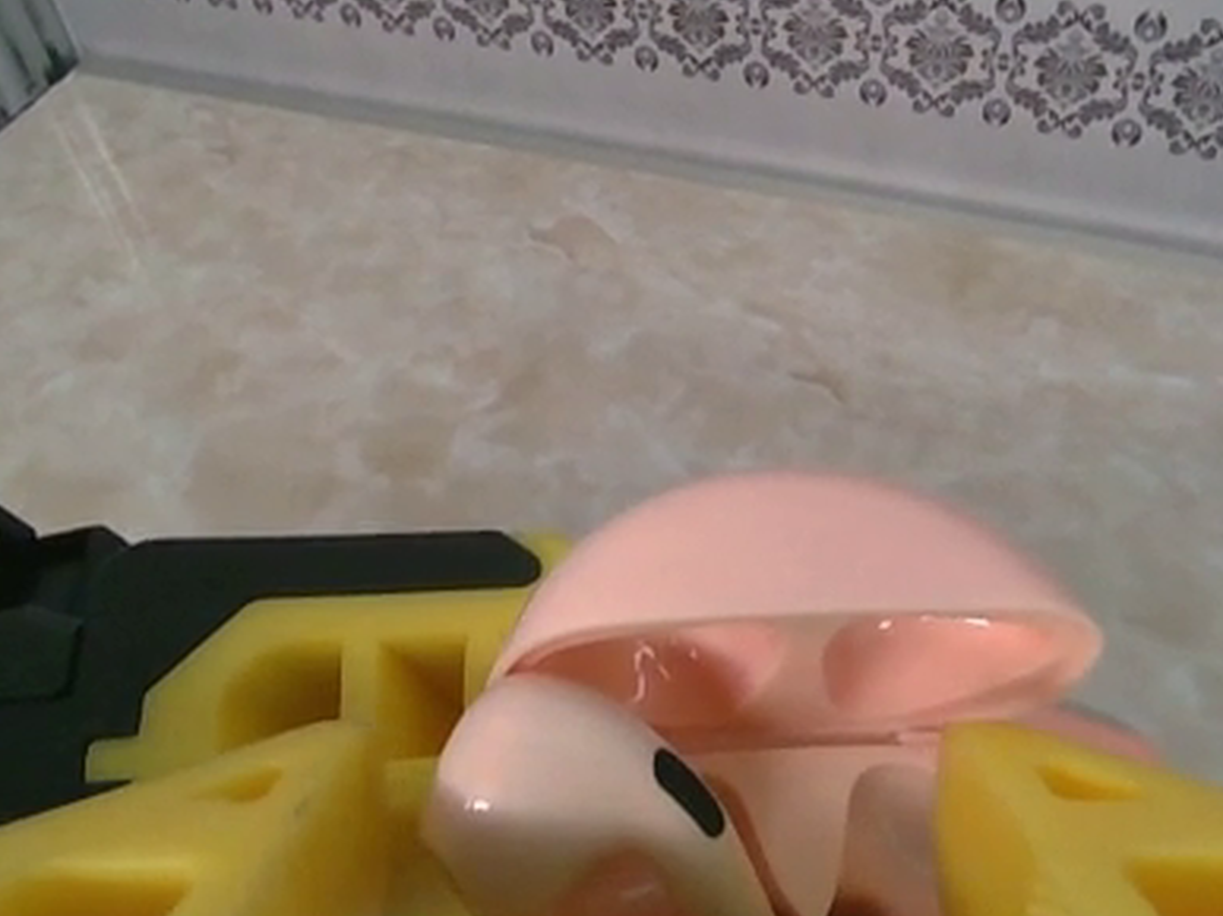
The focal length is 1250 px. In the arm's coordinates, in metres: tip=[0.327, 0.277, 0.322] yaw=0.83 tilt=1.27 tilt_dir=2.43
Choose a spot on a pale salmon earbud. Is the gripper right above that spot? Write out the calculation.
Pale salmon earbud: pixel (592, 807)
Going straight down, the gripper lands at: (663, 782)
Offset right in the picture ≈ -0.004 m
Offset up in the picture ≈ -0.008 m
Picture right, in the arm's axes = (cos(yaw), sin(yaw)) = (cos(0.83), sin(0.83)) = (0.675, 0.738)
Picture up, in the arm's axes = (-sin(yaw), cos(yaw)) = (-0.738, 0.675)
Move = offset right × picture right + offset up × picture up = -0.004 × (0.675, 0.738) + (-0.008) × (-0.738, 0.675) = (0.003, -0.008) m
Goal = tip + move = (0.327, 0.277) + (0.003, -0.008) = (0.330, 0.269) m
Length of the move = √(0.003² + (-0.008)²) = 0.009 m
Lined up (within 0.02 m)? 0.009 < 0.02, so yes
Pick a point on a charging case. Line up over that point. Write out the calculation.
Charging case: pixel (797, 601)
Going straight down, the gripper lands at: (663, 782)
Offset right in the picture ≈ 0.010 m
Offset up in the picture ≈ 0.005 m
Picture right, in the arm's axes = (cos(yaw), sin(yaw)) = (cos(0.83), sin(0.83)) = (0.675, 0.738)
Picture up, in the arm's axes = (-sin(yaw), cos(yaw)) = (-0.738, 0.675)
Move = offset right × picture right + offset up × picture up = 0.010 × (0.675, 0.738) + 0.005 × (-0.738, 0.675) = (0.003, 0.011) m
Goal = tip + move = (0.327, 0.277) + (0.003, 0.011) = (0.330, 0.288) m
Length of the move = √(0.003² + 0.011²) = 0.011 m
Lined up already (within 0.02 m)? 0.011 < 0.02, so yes
